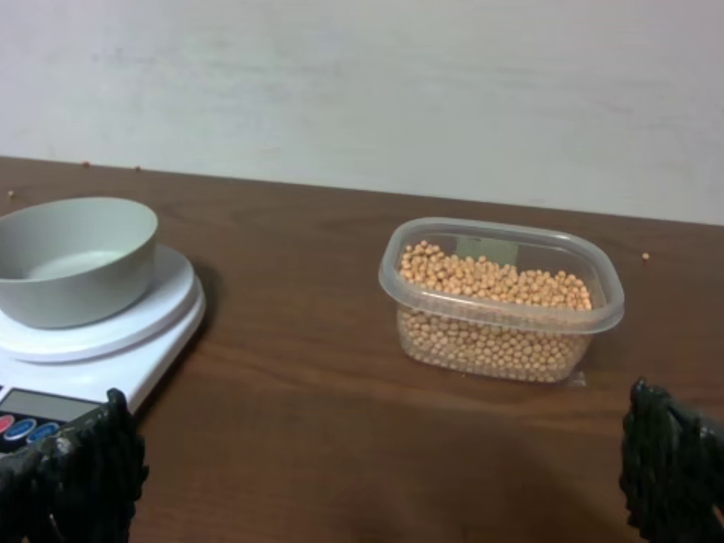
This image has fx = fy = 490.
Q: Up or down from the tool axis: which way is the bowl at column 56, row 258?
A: down
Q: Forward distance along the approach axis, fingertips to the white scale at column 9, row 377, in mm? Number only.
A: 168
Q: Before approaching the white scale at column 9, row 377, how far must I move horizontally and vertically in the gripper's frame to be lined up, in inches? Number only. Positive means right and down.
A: -8.8, 4.4
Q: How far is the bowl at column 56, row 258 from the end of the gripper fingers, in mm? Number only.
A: 368
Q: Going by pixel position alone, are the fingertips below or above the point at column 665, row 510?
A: above
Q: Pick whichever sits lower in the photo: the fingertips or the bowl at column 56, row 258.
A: the fingertips
